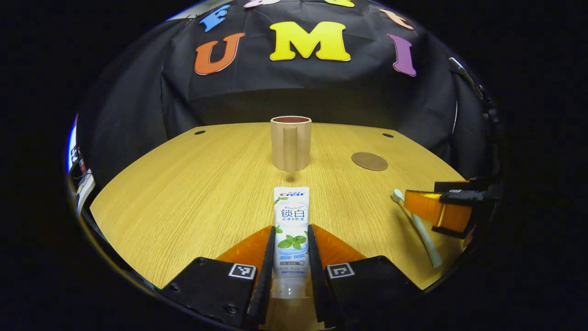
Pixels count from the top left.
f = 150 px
I'm curious how wide the beige cup at (291, 127) is. [centimetres] Just the number.
Answer: 6.6
Which one is farther, camera-wise: the white toothpaste tube at (291, 196) or the round brown coaster at (366, 160)?
Answer: round brown coaster
